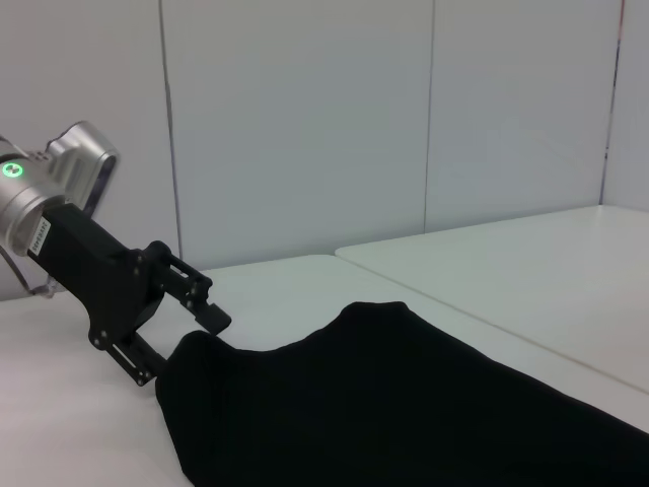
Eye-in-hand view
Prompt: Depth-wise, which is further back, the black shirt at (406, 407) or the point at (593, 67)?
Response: point at (593, 67)

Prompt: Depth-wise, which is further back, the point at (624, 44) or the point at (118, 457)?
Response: point at (624, 44)

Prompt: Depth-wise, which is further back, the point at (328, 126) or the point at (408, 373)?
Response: point at (328, 126)

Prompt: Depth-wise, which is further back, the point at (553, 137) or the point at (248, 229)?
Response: point at (553, 137)

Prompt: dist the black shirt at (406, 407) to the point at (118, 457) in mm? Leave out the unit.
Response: 194

